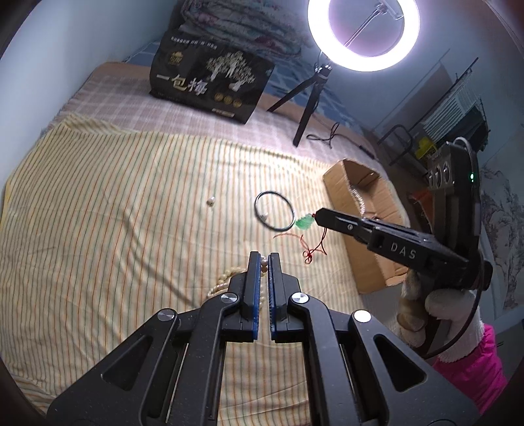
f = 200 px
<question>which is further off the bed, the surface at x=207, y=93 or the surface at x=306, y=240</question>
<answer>The surface at x=207, y=93.</answer>
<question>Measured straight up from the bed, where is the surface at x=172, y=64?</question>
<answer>3in.</answer>
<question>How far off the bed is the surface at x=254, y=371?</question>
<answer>0in.</answer>
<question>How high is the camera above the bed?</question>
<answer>9in.</answer>
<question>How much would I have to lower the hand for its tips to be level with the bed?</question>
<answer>5in.</answer>
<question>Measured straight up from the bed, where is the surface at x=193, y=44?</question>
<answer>5in.</answer>
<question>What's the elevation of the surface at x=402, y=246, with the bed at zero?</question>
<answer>7in.</answer>
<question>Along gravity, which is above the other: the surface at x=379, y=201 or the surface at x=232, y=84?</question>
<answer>The surface at x=232, y=84.</answer>
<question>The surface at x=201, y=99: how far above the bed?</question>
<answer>1in.</answer>
